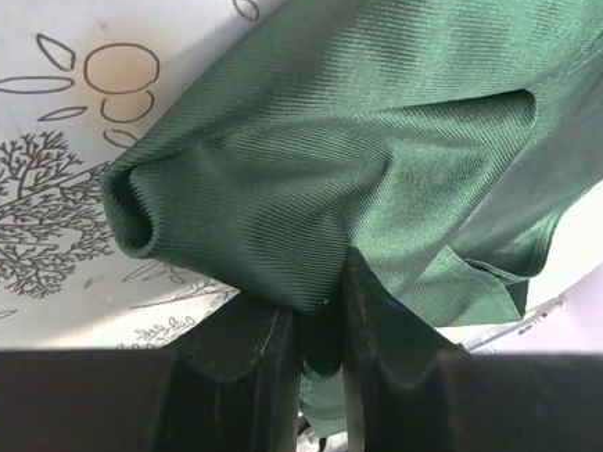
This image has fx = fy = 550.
(1) Camera-to-surface at (70, 40) range? I need it in inches.
Solution: 2.8 in
(2) Work out how far the napkin at pixel (448, 100) is from the camera's viewpoint. I need it in inches.
Solution: 4.5 in
(3) In this image, which is closer: the surface at (133, 76) or the surface at (596, 7)?
Solution: the surface at (133, 76)
(4) Report the depth value at the surface at (75, 187). I need it in inches.
Solution: 3.8 in
(5) Which one is more in the foreground, the surface at (514, 330) or the surface at (40, 14)?
Solution: the surface at (40, 14)
(6) Kindly provide the distance between the surface at (70, 40) and the surface at (133, 76). I need it in inches.
Solution: 0.5 in
(7) distance from camera to the surface at (35, 13)? I need it in inches.
Solution: 2.6 in
